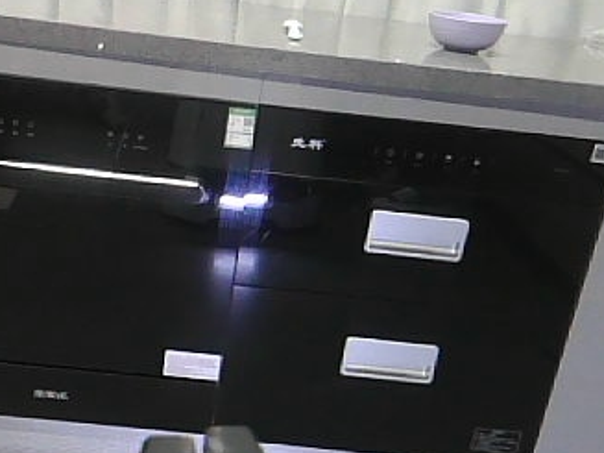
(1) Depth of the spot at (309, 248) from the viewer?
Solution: roughly 1.54 m
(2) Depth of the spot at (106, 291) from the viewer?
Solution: roughly 1.54 m
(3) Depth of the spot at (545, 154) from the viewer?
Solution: roughly 1.53 m
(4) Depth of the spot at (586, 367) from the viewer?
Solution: roughly 1.66 m
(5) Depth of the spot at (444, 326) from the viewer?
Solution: roughly 1.63 m
